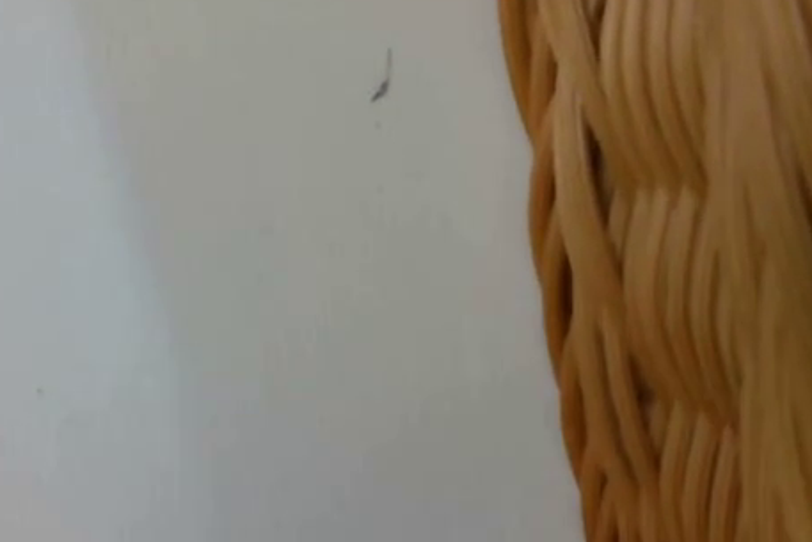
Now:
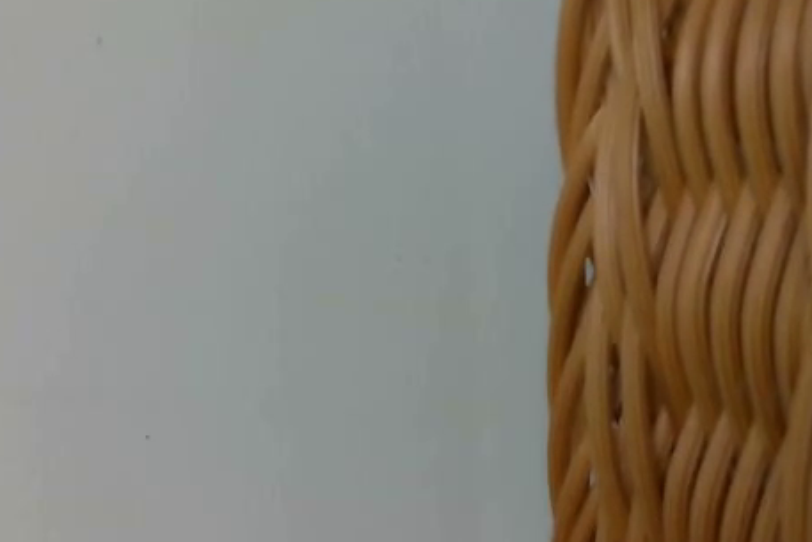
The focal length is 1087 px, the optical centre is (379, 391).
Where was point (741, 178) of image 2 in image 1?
moved
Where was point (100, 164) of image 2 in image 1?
out of view
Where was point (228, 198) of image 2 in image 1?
out of view
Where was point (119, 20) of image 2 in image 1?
out of view
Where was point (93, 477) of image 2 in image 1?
out of view
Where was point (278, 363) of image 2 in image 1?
out of view
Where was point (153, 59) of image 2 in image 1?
out of view
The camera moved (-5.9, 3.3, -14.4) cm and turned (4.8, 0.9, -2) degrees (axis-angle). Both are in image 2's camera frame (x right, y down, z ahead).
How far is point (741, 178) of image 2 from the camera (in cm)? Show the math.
In image 1: it moved, so can't triangulate
Depth by eye: about 11.1 cm
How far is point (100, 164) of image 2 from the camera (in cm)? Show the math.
In image 1: out of view, so can't triangulate
Depth by eye: about 22.0 cm
